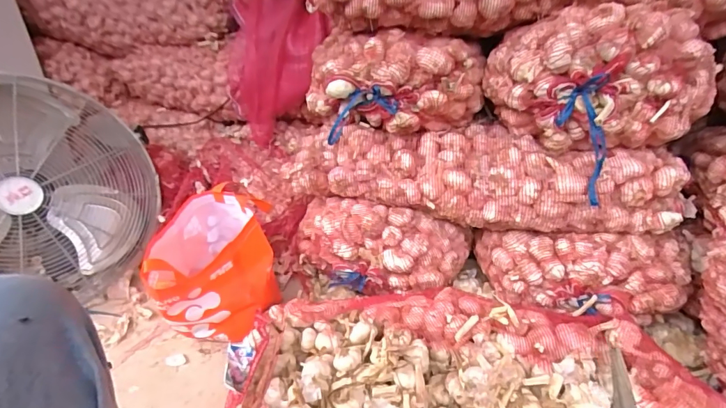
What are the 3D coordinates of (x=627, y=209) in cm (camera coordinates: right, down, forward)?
(46.7, 1.0, 73.2)

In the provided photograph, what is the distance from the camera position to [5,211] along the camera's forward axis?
85.1 centimetres

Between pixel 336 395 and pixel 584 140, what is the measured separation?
0.60 metres

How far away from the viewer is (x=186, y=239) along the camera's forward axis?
0.89 m

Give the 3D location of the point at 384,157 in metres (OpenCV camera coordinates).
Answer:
(0.044, -0.095, 0.834)

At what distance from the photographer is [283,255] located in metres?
1.03

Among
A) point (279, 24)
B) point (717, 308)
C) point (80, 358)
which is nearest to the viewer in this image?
point (80, 358)

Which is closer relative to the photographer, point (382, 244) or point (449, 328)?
point (449, 328)

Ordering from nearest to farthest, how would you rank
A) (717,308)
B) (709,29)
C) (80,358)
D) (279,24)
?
1. (80,358)
2. (717,308)
3. (709,29)
4. (279,24)

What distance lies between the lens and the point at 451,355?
0.69m

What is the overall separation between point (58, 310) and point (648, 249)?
863mm

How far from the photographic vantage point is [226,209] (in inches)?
35.71

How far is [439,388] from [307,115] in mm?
798

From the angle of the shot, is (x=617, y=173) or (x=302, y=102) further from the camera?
(x=302, y=102)

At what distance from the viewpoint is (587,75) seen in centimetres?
66.2

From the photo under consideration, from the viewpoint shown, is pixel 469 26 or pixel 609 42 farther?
pixel 469 26

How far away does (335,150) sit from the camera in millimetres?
865

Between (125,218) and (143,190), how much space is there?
88 mm

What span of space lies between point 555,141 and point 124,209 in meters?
0.97

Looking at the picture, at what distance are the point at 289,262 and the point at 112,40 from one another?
90.0cm

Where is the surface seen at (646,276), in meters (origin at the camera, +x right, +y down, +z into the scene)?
(0.513, 0.130, 0.748)

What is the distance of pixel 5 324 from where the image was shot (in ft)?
0.98

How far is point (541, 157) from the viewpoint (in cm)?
74.9
